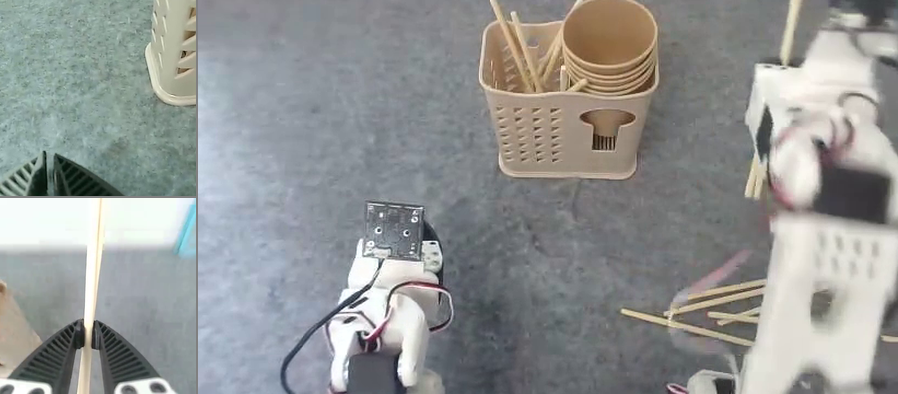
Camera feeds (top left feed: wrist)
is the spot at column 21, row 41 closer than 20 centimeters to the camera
No.
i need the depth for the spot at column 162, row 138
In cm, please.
18.6 centimeters.
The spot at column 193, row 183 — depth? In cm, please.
17.0 centimeters.
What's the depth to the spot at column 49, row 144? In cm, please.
18.7 centimeters.
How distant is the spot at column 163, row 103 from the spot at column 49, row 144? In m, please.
0.079 meters.
